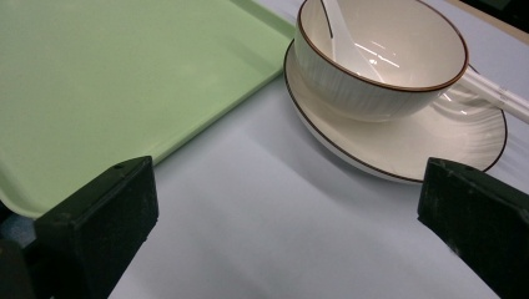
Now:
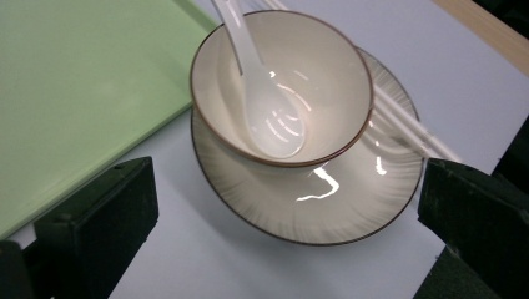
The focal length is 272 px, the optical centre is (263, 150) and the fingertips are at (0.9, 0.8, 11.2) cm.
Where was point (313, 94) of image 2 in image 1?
[393, 58]
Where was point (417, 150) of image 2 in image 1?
[495, 103]
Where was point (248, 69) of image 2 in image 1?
[337, 32]
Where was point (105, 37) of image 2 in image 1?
[179, 30]
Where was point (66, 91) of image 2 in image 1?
[151, 71]
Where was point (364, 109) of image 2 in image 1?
[460, 62]
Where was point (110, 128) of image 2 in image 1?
[197, 100]
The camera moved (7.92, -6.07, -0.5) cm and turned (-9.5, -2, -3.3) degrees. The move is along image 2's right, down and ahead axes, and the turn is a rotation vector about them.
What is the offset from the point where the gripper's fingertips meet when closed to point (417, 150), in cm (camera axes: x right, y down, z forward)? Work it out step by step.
Match in image 1: (495, 103)
Lens distortion: small
Corrected for the turn = (495, 103) rotated by (9.5, 2, 3.3) degrees = (526, 67)
Shift in x = 526 - 417 = 109 px
Pixels from centre = 526 - 263 = 263 px
Depth = (focal length * move right - pixels from centre * move ahead) / shift = (272 * 7.92 - 263 * (-0.5)) / 109 = (2154.24 - (-131.5)) / 109 = 2285.74 / 109 = 21.0 cm
Right of the camera = (x - centre x) * depth / focal length = (417 - 263) * 21.0 / 272 = 11.9 cm
Down from the camera = (y - centre y) * depth / focal length = (150 - 150) * 21.0 / 272 = 0.0 cm
From the fingertips = (right, down, depth) - fingertips = (11.9, 0.0, 21.0) - (0.9, 0.8, 11.2) = (11.0, -0.8, 9.8) cm
Between the fingers? no
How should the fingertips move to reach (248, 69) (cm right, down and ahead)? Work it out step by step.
Match in image 1: (337, 32)
Lens distortion: small
Corrected for the turn = (337, 32) rotated by (9.5, 2, 3.3) degrees = (363, -23)
Shift in x = 363 - 248 = 115 px
Pixels from centre = 363 - 263 = 100 px
Depth = (focal length * move right - pixels from centre * move ahead) / shift = (272 * 7.92 - 100 * (-0.5)) / 115 = (2154.24 - (-50)) / 115 = 2204.24 / 115 = 19.2 cm
Right of the camera = (x - centre x) * depth / focal length = (248 - 263) * 19.2 / 272 = -1.1 cm
Down from the camera = (y - centre y) * depth / focal length = (69 - 150) * 19.2 / 272 = -5.7 cm
From the fingertips = (right, down, depth) - fingertips = (-1.1, -5.7, 19.2) - (0.9, 0.8, 11.2) = (-2.0, -6.5, 8.0) cm
Between the fingers? no
